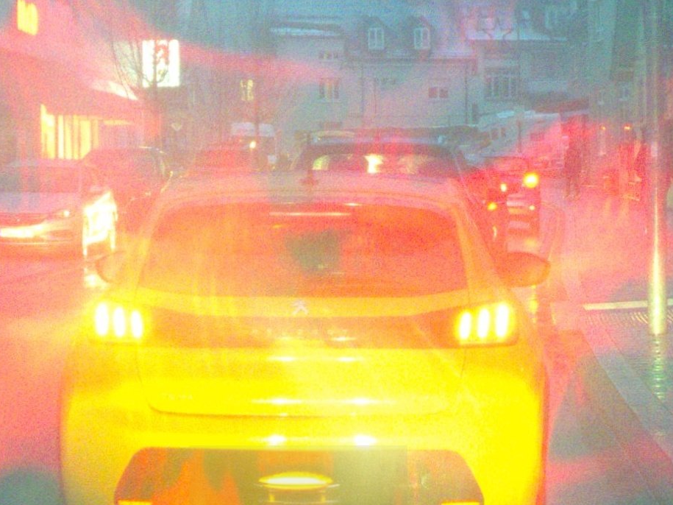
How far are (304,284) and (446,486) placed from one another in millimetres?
801

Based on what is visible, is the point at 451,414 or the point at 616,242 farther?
the point at 616,242

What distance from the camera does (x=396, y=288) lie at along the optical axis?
824cm

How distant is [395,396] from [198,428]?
65 cm

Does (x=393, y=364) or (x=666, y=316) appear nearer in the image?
(x=393, y=364)

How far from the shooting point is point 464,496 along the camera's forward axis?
26.9 ft

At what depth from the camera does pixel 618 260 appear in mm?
19812

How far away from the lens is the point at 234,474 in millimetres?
8158

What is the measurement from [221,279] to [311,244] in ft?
1.06

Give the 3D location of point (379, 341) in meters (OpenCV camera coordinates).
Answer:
(0.14, 0.29, 8.16)

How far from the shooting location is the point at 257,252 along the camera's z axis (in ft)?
27.3

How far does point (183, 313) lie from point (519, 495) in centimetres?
125

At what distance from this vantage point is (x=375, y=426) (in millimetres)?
8215

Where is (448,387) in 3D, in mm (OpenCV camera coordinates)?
(365, 439, 8250)

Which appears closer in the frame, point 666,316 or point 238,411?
point 238,411

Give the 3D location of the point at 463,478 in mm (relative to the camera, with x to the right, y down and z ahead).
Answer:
(410, 724, 8169)

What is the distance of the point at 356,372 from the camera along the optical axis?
27.0 feet

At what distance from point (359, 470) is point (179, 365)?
0.68 m

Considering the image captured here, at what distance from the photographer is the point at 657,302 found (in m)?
24.0

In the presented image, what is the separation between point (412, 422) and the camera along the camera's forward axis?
8221 millimetres

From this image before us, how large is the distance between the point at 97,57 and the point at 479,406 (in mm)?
47914
